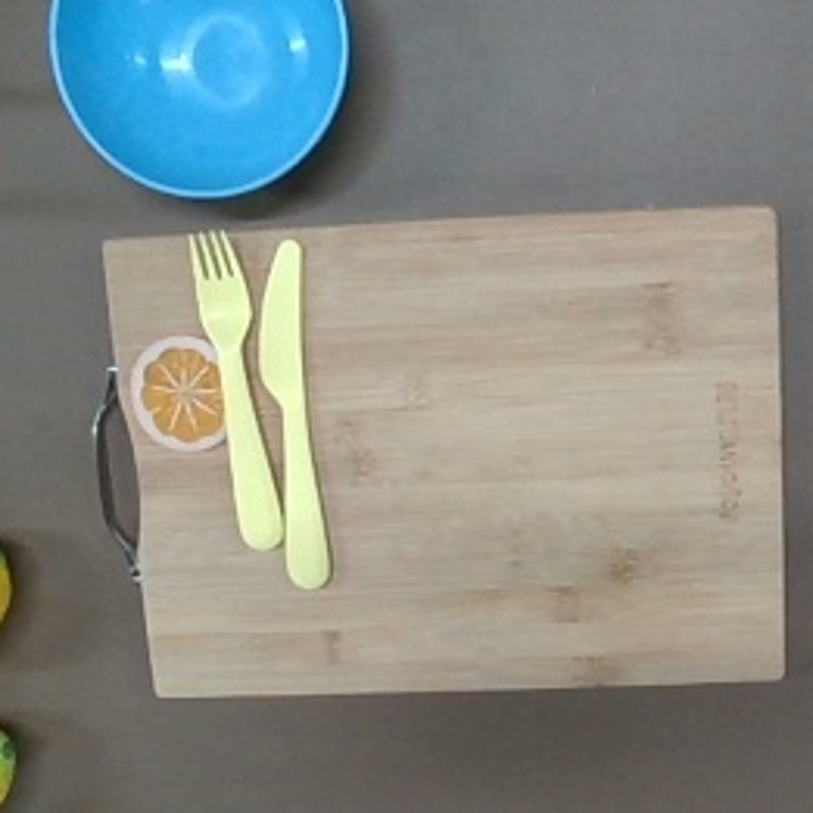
**Question:** The orange at <172, 381>: how wide?
**Answer:** 46 millimeters

**Question:** Please report the distance between the lens and the orange at <172, 381>.
**Answer:** 597 millimeters

